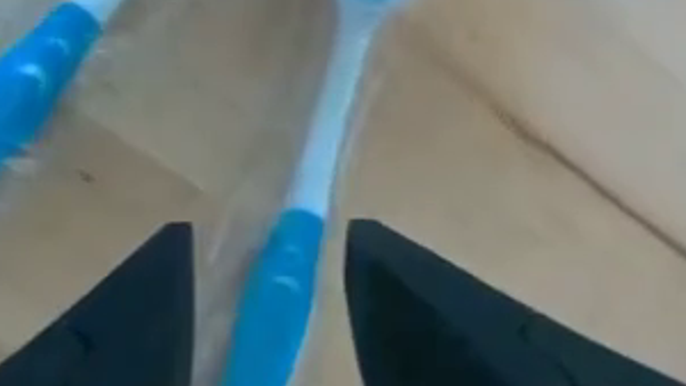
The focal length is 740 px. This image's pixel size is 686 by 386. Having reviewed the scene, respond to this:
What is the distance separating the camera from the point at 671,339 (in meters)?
0.18

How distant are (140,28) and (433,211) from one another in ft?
0.23

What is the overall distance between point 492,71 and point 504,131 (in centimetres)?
1.2

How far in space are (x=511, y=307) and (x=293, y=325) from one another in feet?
0.25

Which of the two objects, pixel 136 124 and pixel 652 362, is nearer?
pixel 136 124

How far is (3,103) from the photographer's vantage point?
120mm

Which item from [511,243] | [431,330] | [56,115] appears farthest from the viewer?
[511,243]

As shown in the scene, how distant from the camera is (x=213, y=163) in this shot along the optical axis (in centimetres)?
14.2

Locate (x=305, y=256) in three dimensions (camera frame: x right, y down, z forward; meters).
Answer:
(-0.008, 0.012, 0.148)

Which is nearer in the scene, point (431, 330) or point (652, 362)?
point (431, 330)

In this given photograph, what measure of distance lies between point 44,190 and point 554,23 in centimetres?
10.2

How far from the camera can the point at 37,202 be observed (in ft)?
0.44

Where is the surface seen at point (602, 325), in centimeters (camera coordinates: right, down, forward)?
(5.5, 2.8, 17.5)

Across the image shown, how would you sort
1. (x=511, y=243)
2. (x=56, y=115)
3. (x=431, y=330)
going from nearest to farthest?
(x=431, y=330)
(x=56, y=115)
(x=511, y=243)

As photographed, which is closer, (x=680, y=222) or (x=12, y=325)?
(x=12, y=325)

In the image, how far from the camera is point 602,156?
161mm

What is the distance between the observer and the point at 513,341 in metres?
0.07

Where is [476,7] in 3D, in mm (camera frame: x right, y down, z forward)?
(25, -35, 143)

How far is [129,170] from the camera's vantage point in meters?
0.14

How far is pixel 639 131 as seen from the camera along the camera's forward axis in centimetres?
16.1

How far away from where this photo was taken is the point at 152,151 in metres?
0.14

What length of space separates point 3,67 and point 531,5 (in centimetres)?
9.8

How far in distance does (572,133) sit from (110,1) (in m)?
0.09
